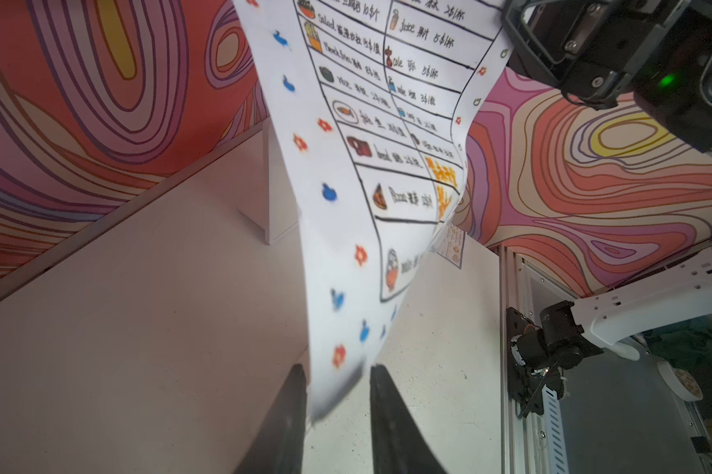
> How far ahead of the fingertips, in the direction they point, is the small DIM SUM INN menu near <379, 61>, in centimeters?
Around 13.9 cm
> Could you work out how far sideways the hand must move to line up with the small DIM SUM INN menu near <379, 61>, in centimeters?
Right: 2.8 cm
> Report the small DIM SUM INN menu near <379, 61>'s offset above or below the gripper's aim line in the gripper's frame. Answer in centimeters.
Up: 9.7 cm
